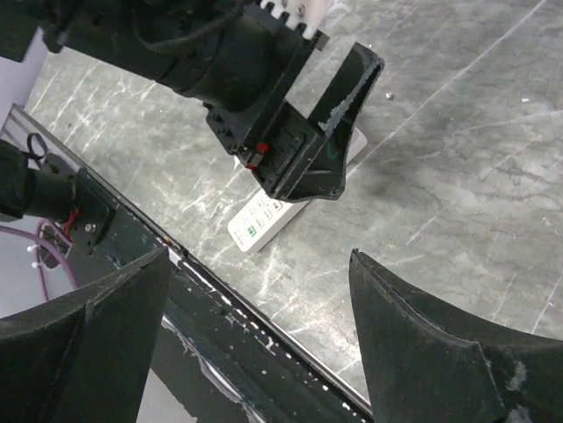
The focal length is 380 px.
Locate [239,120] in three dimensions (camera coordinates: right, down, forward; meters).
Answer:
(-0.027, -0.058, 0.240)

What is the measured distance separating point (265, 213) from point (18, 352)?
0.287m

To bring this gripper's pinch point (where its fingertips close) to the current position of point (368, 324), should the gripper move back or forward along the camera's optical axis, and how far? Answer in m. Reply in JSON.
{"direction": "back", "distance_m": 0.031}

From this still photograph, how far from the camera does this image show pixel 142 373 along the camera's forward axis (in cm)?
11.8

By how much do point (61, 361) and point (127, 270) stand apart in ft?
0.146

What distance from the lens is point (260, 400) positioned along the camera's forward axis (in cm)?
33.7

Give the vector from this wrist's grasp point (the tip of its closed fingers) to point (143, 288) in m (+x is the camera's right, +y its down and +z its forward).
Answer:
(-0.034, 0.006, -0.031)

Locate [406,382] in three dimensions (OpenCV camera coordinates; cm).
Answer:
(2.8, 3.8, 8.5)

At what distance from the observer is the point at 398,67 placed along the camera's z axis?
1.067 feet

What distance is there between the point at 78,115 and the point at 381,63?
1.704 feet

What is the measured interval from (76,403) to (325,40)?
20.2cm

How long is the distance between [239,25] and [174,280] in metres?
0.288

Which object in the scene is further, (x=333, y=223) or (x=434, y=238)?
(x=333, y=223)

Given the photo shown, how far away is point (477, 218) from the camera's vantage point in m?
0.277

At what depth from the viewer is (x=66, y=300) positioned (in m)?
0.092

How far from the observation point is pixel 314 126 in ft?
0.727

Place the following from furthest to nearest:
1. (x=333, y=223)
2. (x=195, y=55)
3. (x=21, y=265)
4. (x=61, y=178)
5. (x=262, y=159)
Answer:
(x=21, y=265), (x=61, y=178), (x=333, y=223), (x=262, y=159), (x=195, y=55)

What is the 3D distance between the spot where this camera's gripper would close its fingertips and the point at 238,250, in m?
0.233

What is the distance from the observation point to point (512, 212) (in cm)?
26.6

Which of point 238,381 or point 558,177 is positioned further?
point 238,381

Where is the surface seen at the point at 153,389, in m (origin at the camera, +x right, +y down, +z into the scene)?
(-0.136, 0.188, 0.399)

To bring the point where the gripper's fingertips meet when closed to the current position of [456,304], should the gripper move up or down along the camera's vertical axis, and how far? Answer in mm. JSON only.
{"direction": "down", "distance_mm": 48}

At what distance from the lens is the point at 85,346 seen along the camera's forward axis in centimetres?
8.2

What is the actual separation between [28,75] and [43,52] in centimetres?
4.9

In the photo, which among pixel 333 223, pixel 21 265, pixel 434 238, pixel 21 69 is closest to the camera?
pixel 434 238

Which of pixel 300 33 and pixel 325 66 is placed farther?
pixel 325 66

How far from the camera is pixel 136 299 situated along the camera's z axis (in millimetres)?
112
